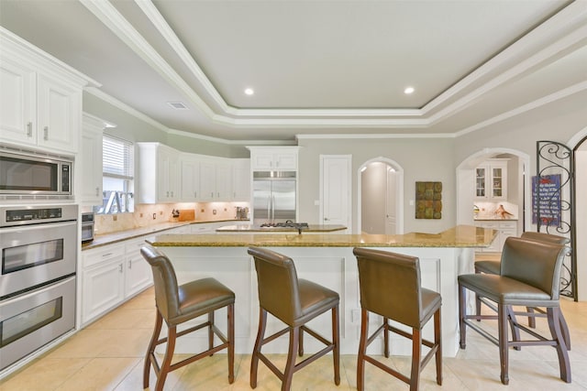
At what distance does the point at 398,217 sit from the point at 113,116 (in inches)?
225

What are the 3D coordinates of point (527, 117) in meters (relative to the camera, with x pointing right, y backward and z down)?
(3.65, -3.83, -1.21)

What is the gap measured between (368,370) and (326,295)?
85 centimetres

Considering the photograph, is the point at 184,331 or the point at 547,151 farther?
the point at 547,151

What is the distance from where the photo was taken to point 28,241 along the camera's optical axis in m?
2.04

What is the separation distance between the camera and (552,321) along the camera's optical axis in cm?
190

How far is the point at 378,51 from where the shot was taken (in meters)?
2.82

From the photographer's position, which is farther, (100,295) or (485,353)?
(100,295)

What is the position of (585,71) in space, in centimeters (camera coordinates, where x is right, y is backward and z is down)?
(332, -280, -141)

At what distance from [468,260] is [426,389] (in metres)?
1.39

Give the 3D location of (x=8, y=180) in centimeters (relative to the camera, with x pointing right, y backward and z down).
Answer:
(-228, -197, -12)

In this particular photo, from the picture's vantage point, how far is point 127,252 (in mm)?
3236

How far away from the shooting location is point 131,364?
212 cm

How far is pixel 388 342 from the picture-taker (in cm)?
217

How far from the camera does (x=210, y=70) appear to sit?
323 centimetres

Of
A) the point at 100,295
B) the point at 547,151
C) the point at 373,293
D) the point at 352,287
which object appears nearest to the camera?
the point at 373,293

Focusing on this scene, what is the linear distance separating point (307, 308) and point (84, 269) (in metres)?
2.46

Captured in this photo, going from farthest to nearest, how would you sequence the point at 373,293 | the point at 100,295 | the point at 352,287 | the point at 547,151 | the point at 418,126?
the point at 418,126 → the point at 547,151 → the point at 100,295 → the point at 352,287 → the point at 373,293

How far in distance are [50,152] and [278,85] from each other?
2734 millimetres

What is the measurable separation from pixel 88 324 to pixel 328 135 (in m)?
4.95

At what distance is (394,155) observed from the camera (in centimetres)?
554

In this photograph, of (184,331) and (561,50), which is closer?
(184,331)

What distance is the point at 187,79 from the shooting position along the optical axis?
3.25 m
